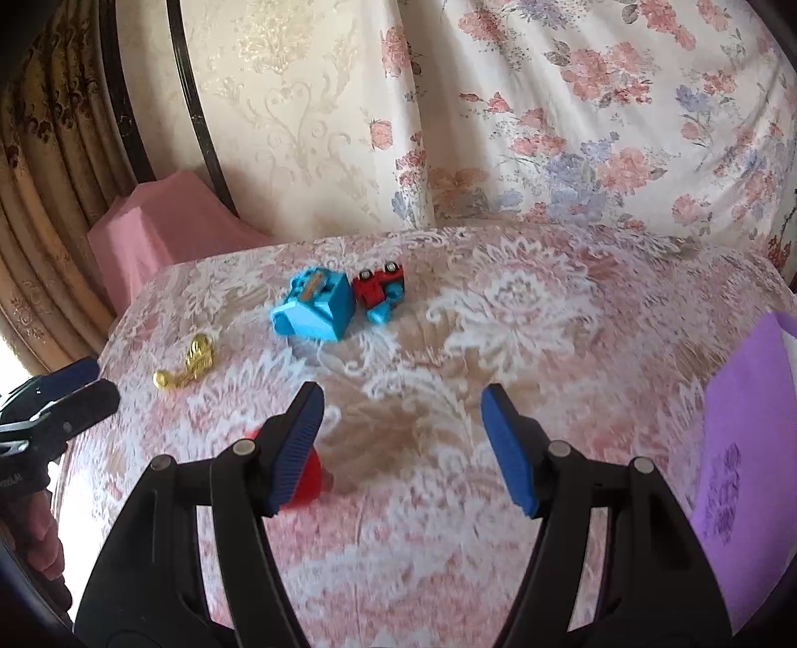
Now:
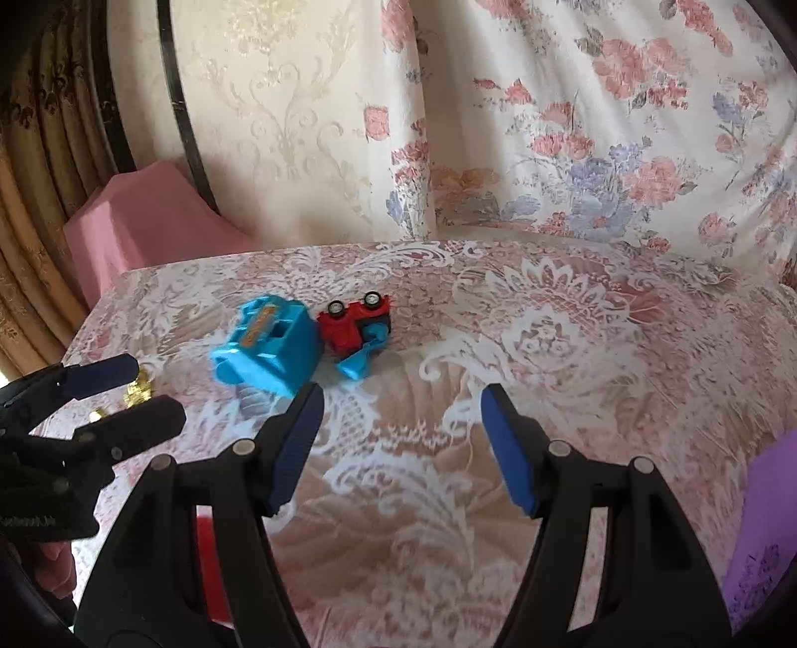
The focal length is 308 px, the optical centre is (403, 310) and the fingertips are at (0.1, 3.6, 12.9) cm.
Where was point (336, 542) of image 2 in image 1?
[373, 434]
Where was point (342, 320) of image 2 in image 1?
[370, 282]
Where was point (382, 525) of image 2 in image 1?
[405, 417]
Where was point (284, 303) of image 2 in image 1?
[327, 272]
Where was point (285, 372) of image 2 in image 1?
[332, 317]
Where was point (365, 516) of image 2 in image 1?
[392, 412]
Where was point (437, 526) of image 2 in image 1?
[444, 415]
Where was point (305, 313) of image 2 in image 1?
[344, 277]
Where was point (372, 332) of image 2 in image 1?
[392, 290]
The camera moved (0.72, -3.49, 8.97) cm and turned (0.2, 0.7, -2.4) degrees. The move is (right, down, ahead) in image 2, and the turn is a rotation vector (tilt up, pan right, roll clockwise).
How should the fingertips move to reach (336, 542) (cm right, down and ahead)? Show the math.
Match in image 1: (373, 434)
Lens distortion: too large to triangulate
Estimated depth ≈ 13.3 cm
Right of the camera ≈ -3.7 cm
Down from the camera ≈ 13.0 cm
Offset = (right, down, depth) - fingertips = (-3.7, 13.0, 13.3) - (0.1, 3.6, 12.9) = (-3.8, 9.4, 0.4) cm
Is that point where the fingertips would close? no
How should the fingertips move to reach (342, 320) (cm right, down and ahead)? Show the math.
Match in image 1: (370, 282)
Lens distortion: small
Corrected for the turn = (370, 282) rotated by (-0.2, -0.7, 2.4) degrees = (367, 282)
Parallax in y = 282 - 320 = -38 px
Pixels from centre = 282 - 310 = -28 px
Depth = (focal length · move down - pixels from centre · move ahead) / parallax = (308 · (-3.49) - (-28) · 8.97) / (-38) = (-1074.92 - (-251.16)) / (-38) = -823.76 / (-38) = 21.7 cm
Right of the camera = (x - centre x) · depth / focal length = (342 - 403) · 21.7 / 308 = -4.3 cm
Down from the camera = (y - centre y) · depth / focal length = (320 - 310) · 21.7 / 308 = 0.7 cm
Offset = (right, down, depth) - fingertips = (-4.3, 0.7, 21.7) - (0.1, 3.6, 12.9) = (-4.4, -2.9, 8.8) cm
Is that point where the fingertips would close? no
